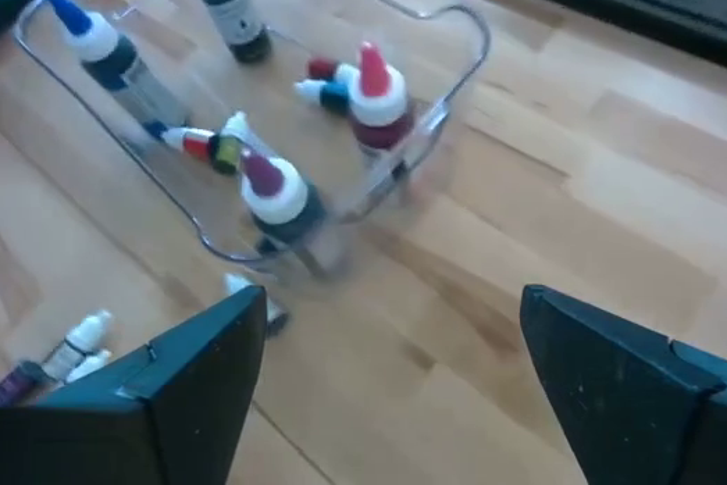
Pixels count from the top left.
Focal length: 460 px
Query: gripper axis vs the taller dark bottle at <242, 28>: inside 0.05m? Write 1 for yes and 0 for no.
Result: 0
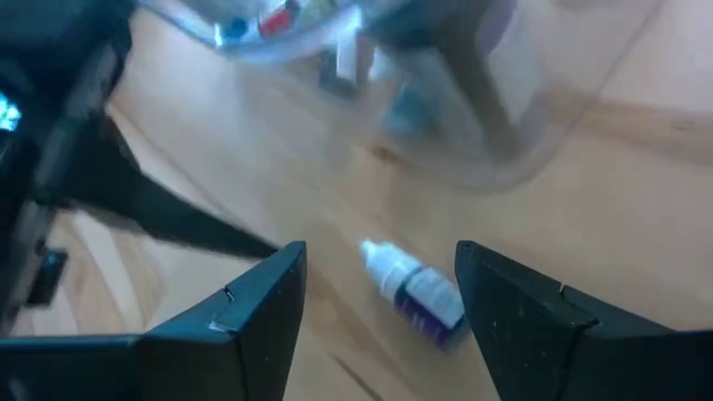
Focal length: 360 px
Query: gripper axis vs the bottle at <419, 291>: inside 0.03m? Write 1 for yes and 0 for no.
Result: 1
